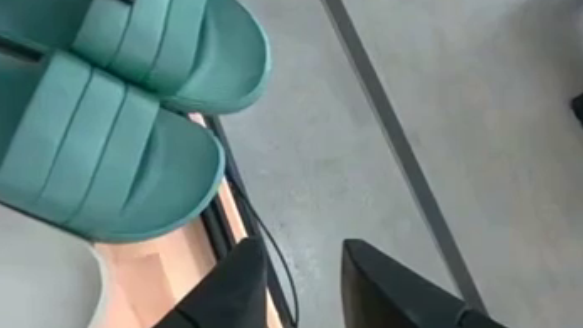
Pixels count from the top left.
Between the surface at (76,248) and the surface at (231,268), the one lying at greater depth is the surface at (76,248).
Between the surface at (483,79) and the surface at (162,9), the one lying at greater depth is the surface at (483,79).
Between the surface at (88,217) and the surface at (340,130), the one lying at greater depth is the surface at (340,130).
